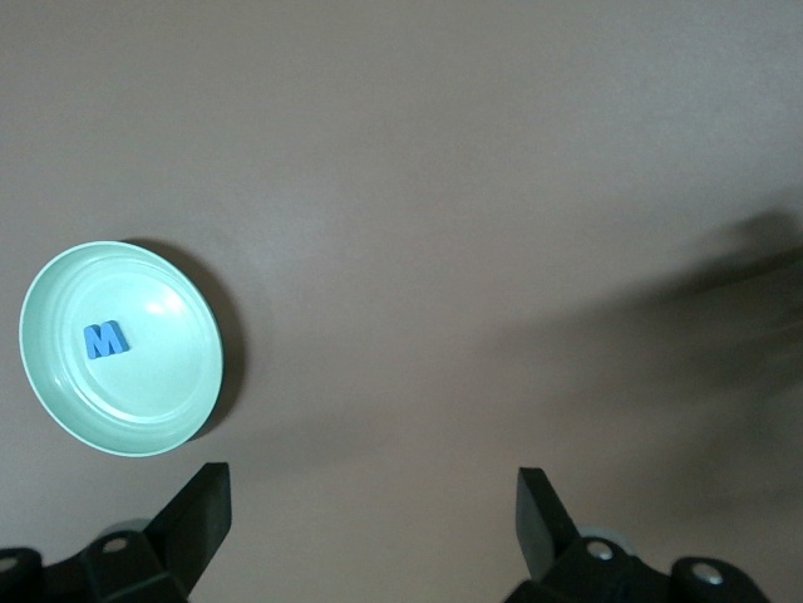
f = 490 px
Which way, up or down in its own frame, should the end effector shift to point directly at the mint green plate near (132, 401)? Down.
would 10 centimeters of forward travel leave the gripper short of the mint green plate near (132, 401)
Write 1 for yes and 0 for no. 1
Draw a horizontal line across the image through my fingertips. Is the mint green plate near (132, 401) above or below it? Above.
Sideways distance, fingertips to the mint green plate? 25.2 centimeters to the left.
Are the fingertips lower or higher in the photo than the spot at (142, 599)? Higher.
